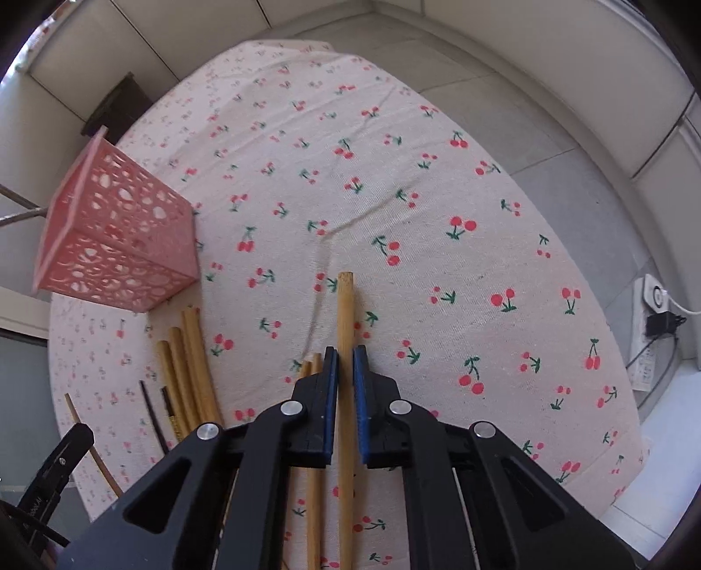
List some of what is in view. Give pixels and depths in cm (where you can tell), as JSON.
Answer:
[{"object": "dark stool", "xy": [116, 110]}, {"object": "thicker bamboo chopstick", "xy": [345, 307], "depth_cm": 13.0}, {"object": "pink perforated holder", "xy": [118, 233], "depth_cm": 10.4}, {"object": "plugged adapter", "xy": [655, 325]}]

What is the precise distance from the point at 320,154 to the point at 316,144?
0.010 metres

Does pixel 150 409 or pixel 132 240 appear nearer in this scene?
pixel 132 240

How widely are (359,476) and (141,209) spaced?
0.641 feet

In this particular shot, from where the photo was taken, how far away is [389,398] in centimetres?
8.3

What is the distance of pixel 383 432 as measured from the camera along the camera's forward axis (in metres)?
0.068

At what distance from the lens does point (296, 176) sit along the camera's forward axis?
0.164 m

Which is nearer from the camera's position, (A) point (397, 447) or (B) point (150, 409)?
(A) point (397, 447)

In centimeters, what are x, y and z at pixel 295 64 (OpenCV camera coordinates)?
(-5.2, -23.3, 20.4)

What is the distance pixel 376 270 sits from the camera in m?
0.137

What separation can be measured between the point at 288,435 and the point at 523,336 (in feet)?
0.376

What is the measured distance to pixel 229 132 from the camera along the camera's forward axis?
0.628 feet

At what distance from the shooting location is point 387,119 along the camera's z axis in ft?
0.526

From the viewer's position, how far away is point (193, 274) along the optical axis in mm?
158

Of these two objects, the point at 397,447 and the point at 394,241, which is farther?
the point at 394,241

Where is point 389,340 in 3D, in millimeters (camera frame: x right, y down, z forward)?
(21, 24, 128)

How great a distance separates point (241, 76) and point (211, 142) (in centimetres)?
10.8

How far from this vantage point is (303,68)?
20.2cm
